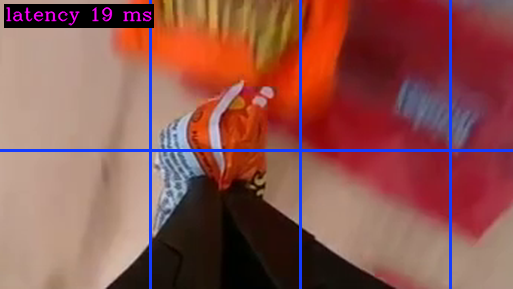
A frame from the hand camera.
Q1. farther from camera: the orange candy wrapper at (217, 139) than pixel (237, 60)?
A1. no

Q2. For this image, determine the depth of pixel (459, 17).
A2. 15.2 centimeters, roughly.

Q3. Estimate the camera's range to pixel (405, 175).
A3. 16.5 centimeters, roughly.

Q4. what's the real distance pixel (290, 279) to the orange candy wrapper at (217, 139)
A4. My estimate is 4.6 centimeters.

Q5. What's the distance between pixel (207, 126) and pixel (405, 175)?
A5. Somewhere around 8.3 centimeters.

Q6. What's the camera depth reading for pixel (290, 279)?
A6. The depth is 6.5 centimeters.

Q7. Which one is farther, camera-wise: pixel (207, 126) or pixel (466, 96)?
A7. Pixel (466, 96), I'd say.

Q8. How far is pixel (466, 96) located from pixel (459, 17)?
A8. About 2.4 centimeters, straight-line.

